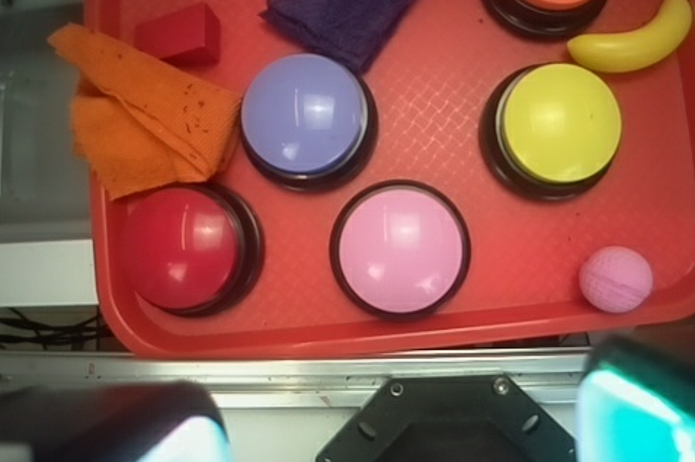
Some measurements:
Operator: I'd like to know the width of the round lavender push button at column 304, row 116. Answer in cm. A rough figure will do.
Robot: Close to 8 cm.
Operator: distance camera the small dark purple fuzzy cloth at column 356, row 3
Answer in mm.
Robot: Roughly 299 mm.
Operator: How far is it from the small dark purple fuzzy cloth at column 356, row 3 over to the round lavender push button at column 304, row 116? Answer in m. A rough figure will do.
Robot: About 0.09 m.
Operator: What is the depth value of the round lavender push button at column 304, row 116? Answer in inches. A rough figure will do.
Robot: 11 in, roughly.
